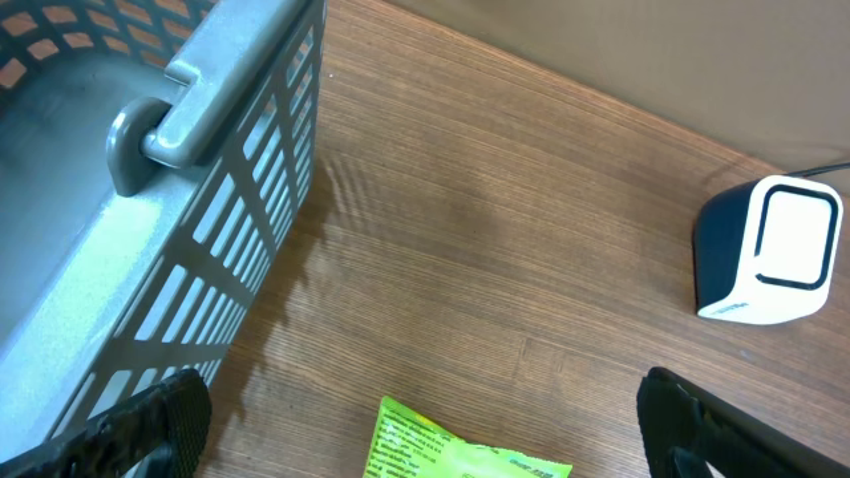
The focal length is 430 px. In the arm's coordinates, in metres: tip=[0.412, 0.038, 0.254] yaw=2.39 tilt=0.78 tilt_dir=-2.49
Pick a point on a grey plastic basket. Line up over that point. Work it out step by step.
Grey plastic basket: at (157, 126)
Spot straight below the gripper: (372, 382)
Offset right in the image ~ -0.073 m
Offset up in the image ~ 0.069 m
Image right, in the arm's axes = (cos(yaw), sin(yaw)) = (cos(2.39), sin(2.39)) = (-0.731, 0.683)
Image up, in the arm's axes = (-sin(yaw), cos(yaw)) = (-0.683, -0.731)
Move = offset right * image right + offset up * image up = -0.073 * (-0.731, 0.683) + 0.069 * (-0.683, -0.731) = (0.006, -0.100) m
New position = tip + move = (0.412, 0.038) + (0.006, -0.100) = (0.418, -0.062) m
Distance to move = sqrt(0.006**2 + (-0.100)**2) = 0.100 m
Lined up before moving (within 0.02 m)? 0.100 >= 0.02, so no
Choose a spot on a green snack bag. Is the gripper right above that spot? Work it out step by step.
Green snack bag: at (415, 450)
Spot straight below the gripper: (372, 382)
Offset right in the image ~ 0.031 m
Offset up in the image ~ -0.046 m
Image right, in the arm's axes = (cos(yaw), sin(yaw)) = (cos(2.39), sin(2.39)) = (-0.731, 0.683)
Image up, in the arm's axes = (-sin(yaw), cos(yaw)) = (-0.683, -0.731)
Move = offset right * image right + offset up * image up = 0.031 * (-0.731, 0.683) + (-0.046) * (-0.683, -0.731) = (0.009, 0.055) m
New position = tip + move = (0.412, 0.038) + (0.009, 0.055) = (0.421, 0.093) m
Distance to move = sqrt(0.009**2 + 0.055**2) = 0.056 m
Lined up (within 0.02 m)? 0.056 >= 0.02, so no
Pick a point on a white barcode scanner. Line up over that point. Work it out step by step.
White barcode scanner: at (768, 223)
Spot straight below the gripper: (372, 382)
Offset right in the image ~ 0.320 m
Offset up in the image ~ 0.128 m
Image right, in the arm's axes = (cos(yaw), sin(yaw)) = (cos(2.39), sin(2.39)) = (-0.731, 0.683)
Image up, in the arm's axes = (-sin(yaw), cos(yaw)) = (-0.683, -0.731)
Move = offset right * image right + offset up * image up = 0.320 * (-0.731, 0.683) + 0.128 * (-0.683, -0.731) = (-0.321, 0.125) m
New position = tip + move = (0.412, 0.038) + (-0.321, 0.125) = (0.091, 0.163) m
Distance to move = sqrt((-0.321)**2 + 0.125**2) = 0.344 m
Lined up before moving (within 0.02 m)? 0.344 >= 0.02, so no
